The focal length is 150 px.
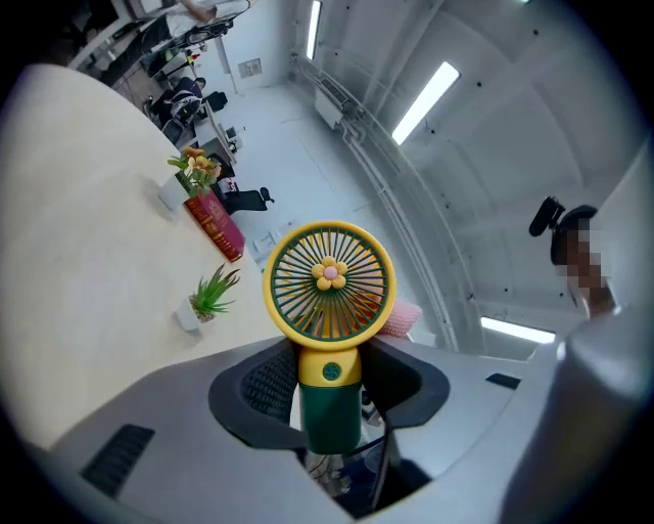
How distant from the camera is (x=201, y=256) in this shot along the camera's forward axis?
33.8cm

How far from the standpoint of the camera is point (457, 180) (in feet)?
6.491

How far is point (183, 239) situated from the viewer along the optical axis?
289mm

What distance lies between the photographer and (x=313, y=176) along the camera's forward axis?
282.7 cm

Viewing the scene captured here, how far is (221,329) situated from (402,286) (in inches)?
131.55

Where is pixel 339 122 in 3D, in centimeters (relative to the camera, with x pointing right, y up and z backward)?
(26.1, 282.7, -252.7)

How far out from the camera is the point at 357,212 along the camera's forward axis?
2.957 meters

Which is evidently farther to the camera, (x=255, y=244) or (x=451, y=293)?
(x=451, y=293)

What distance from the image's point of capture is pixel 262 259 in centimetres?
248.2

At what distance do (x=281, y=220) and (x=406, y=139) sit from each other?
2.336 meters

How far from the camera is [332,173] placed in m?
2.909

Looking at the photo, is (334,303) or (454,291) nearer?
(334,303)

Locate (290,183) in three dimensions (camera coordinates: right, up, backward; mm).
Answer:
(-688, 1476, -2733)

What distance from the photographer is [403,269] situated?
121.25 inches

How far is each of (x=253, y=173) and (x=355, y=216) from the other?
215.0cm

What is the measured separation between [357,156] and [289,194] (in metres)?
1.501

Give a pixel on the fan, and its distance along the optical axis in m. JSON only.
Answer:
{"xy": [329, 284], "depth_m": 0.089}

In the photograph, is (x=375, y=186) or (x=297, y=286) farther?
(x=375, y=186)
